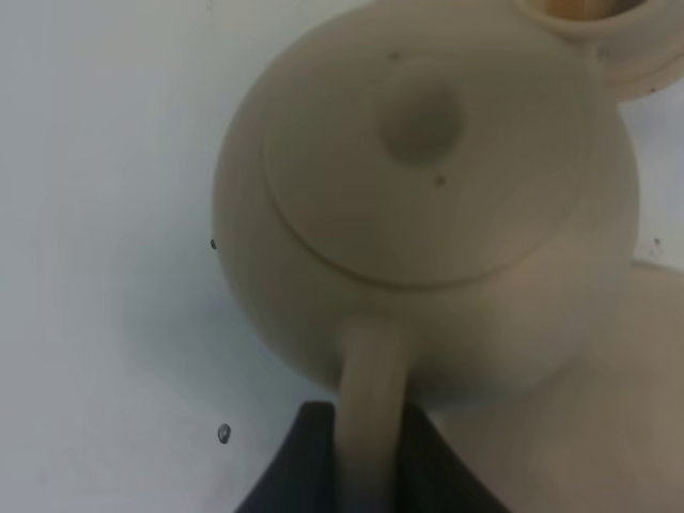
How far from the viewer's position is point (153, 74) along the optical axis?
0.219 m

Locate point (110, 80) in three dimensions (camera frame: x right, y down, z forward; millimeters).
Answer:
(-81, -61, 231)

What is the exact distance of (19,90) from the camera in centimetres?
25.5

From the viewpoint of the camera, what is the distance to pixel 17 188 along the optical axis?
10.22 inches

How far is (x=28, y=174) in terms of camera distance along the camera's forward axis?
25.7 centimetres

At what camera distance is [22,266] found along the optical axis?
0.854 ft

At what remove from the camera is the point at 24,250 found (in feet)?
0.852

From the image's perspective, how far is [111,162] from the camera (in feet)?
0.767

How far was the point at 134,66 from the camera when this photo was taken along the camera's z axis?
224mm

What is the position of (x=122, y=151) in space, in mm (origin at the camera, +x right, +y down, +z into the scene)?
(-77, -36, 230)

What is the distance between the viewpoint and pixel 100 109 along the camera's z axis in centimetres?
23.4
